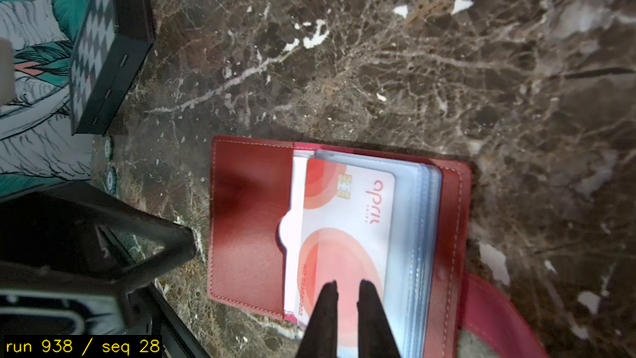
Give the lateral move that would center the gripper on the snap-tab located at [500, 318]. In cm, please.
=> right 5.8 cm
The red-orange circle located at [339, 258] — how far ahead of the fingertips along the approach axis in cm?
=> around 3.6 cm
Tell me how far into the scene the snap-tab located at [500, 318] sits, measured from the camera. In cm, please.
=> around 9.8 cm
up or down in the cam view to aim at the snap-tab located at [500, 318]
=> down
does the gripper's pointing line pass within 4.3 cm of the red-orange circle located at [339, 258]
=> yes
